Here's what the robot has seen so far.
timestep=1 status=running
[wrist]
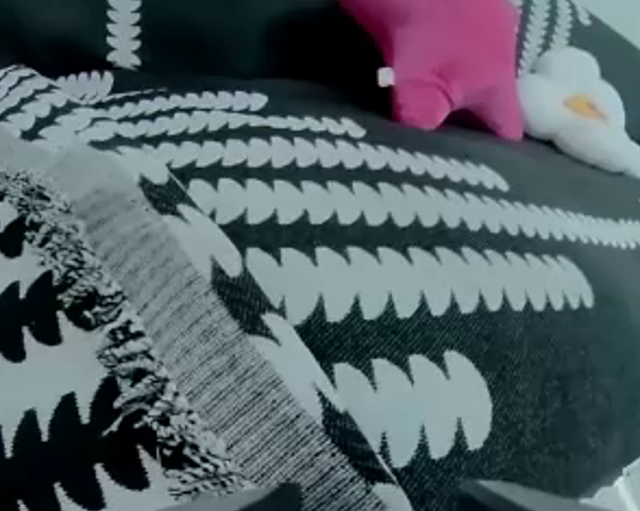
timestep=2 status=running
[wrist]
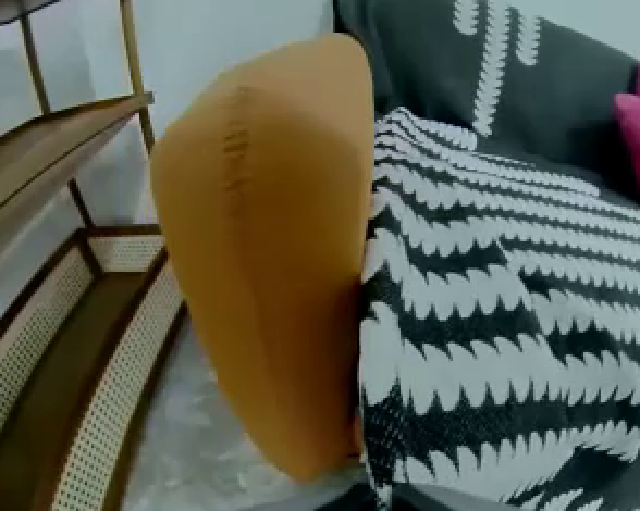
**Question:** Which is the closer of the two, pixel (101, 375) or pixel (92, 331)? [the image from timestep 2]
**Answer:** Pixel (101, 375).

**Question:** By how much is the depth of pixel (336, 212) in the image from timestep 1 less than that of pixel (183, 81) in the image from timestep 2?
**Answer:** 20.3 in.

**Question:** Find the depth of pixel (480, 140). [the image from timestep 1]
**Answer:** 15.0 in.

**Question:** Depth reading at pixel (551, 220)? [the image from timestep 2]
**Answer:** 14.4 in.

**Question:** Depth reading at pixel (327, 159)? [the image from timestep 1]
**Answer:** 9.9 in.

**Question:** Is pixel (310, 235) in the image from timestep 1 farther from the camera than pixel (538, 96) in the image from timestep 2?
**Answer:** No.

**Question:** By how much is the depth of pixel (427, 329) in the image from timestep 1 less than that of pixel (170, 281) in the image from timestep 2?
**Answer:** 21.1 in.

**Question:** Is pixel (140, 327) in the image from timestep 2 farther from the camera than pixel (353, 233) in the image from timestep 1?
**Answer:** Yes.

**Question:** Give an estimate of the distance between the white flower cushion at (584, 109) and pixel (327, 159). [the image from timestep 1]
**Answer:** 22.0 in.

